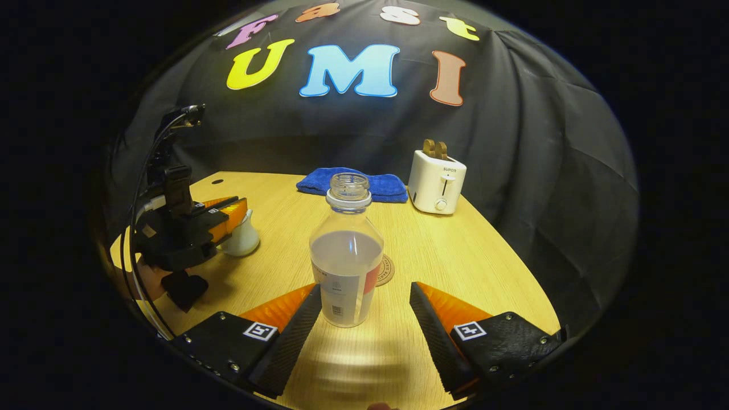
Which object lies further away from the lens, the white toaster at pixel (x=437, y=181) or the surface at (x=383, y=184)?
The farther one is the surface at (x=383, y=184).

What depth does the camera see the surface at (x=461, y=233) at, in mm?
Close to 381mm.

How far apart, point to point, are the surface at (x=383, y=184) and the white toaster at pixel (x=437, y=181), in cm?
Approximately 17.9cm.

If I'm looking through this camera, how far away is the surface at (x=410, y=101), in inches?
I'd estimate 19.2in.

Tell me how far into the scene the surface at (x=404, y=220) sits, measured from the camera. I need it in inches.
The camera is 16.5in from the surface at (x=404, y=220).

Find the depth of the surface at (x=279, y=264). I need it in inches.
Maybe 10.1in.

